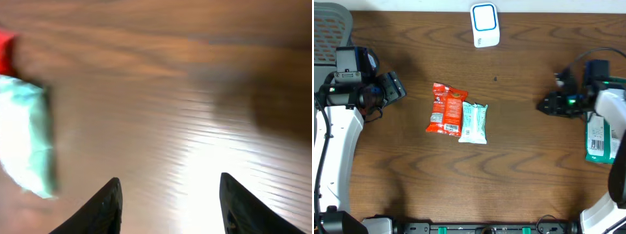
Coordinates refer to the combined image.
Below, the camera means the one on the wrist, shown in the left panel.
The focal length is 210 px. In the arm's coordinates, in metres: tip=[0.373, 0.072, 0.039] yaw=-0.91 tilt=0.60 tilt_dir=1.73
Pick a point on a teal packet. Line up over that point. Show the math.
Teal packet: pixel (25, 137)
Spot straight below the gripper: (205, 159)
Error right in the image ≈ -0.178 m
Error up in the image ≈ -0.004 m
Image right, in the arm's axes = (cos(yaw), sin(yaw)) = (cos(-0.91), sin(-0.91)) = (0.614, -0.790)
Image up, in the arm's axes = (-sin(yaw), cos(yaw)) = (0.790, 0.614)
Move = error right × image right + error up × image up = -0.178 × (0.614, -0.790) + (-0.004) × (0.790, 0.614) = (-0.112, 0.138) m
New position = tip + move = (0.373, 0.072) + (-0.112, 0.138) = (0.261, 0.210) m
Length of the move = √((-0.112)² + 0.138²) = 0.178 m
Lined up before moving (within 0.02 m)? 0.178 ≥ 0.02, so no
